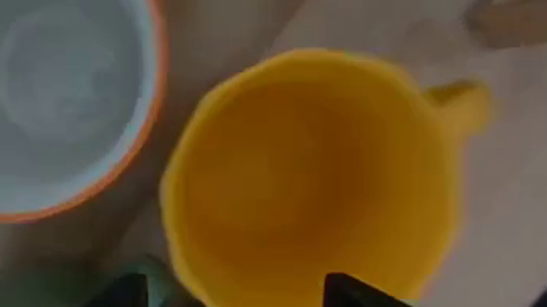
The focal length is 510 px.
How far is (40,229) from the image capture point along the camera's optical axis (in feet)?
0.735

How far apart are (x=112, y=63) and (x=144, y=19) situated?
0.099 metres

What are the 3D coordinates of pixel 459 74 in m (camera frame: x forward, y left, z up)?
(0.260, -0.086, 0.036)

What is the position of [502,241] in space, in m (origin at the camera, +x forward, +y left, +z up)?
(0.278, -0.116, -0.046)

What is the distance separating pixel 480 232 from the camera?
27.4 cm

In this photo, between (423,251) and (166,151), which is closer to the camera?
(423,251)

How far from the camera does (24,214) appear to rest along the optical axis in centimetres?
12.5

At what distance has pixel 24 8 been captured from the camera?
20.7cm

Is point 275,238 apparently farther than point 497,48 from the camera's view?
No

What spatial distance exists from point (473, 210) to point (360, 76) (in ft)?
0.473

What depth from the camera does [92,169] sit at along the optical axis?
13.0cm

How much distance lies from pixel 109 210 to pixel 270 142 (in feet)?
0.265

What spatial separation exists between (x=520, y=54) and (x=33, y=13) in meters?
0.225

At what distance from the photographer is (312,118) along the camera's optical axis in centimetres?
21.9

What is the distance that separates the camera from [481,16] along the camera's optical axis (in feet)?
0.841

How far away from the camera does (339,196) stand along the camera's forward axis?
0.216 meters

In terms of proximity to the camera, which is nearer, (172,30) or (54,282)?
(54,282)
